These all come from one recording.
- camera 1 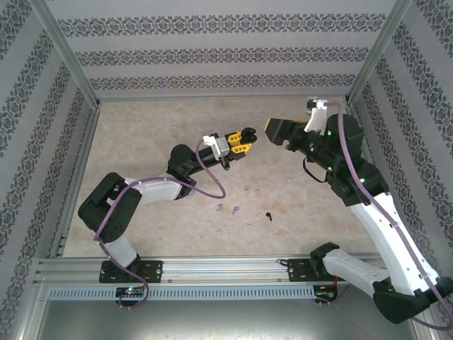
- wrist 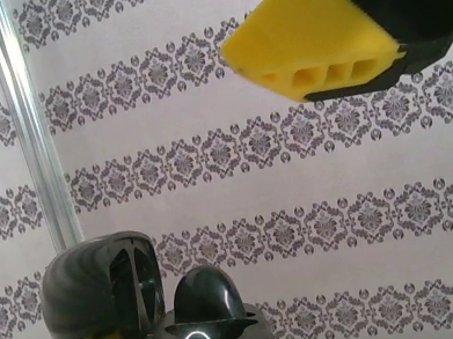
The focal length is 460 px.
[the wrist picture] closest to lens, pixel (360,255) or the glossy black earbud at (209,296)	The glossy black earbud at (209,296).
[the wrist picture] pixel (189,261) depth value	27.3 inches.
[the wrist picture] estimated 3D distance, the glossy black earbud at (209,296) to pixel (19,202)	27.0 inches.
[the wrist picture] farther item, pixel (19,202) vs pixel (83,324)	Pixel (19,202).
